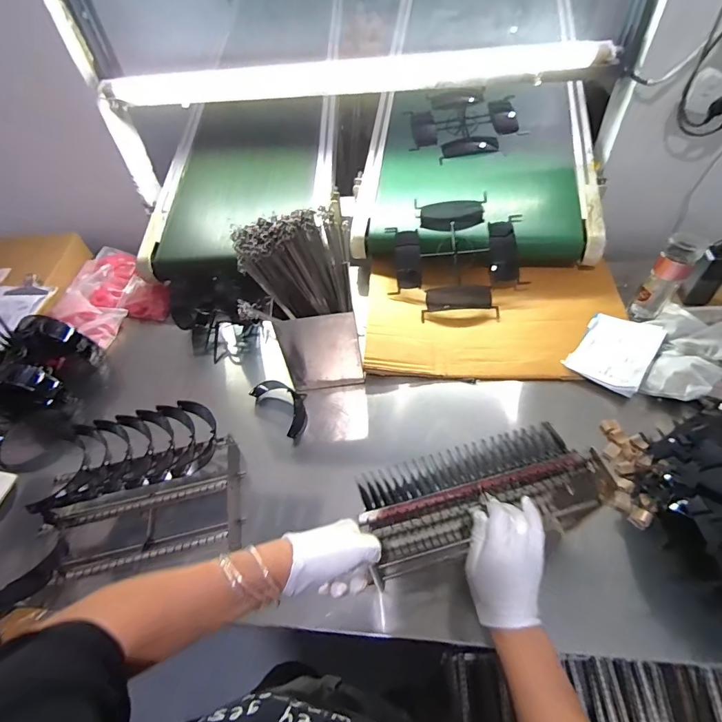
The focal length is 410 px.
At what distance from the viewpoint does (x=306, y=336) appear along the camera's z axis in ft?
2.986

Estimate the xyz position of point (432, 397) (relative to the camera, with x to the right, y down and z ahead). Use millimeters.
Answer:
(146, 75, 838)

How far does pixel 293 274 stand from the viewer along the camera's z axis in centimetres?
77.0

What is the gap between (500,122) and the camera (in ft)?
3.880

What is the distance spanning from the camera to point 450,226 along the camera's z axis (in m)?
1.008

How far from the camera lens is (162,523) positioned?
72.0 cm

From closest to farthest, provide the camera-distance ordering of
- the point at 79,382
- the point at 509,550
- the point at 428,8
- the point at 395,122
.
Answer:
the point at 509,550 < the point at 79,382 < the point at 395,122 < the point at 428,8

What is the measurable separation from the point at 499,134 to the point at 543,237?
40.6 cm

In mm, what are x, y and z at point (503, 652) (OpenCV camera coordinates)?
(154, 314, 446)

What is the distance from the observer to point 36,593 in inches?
23.03

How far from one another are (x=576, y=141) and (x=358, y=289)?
69.1 centimetres

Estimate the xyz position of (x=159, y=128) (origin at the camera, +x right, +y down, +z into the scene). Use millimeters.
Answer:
(-602, -695, 1236)

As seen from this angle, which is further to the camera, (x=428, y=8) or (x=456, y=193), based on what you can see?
(x=428, y=8)

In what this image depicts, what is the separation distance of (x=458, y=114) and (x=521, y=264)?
1.673ft

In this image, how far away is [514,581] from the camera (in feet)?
1.527

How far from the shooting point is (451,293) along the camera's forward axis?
0.974m

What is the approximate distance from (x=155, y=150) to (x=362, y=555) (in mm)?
1349

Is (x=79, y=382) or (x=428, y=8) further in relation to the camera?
(x=428, y=8)

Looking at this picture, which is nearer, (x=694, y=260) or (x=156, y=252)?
(x=694, y=260)

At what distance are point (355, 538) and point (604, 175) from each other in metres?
1.113

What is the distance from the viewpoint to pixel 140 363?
3.333 feet

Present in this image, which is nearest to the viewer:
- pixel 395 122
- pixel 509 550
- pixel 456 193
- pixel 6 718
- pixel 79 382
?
pixel 6 718

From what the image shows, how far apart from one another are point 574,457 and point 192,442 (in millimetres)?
596
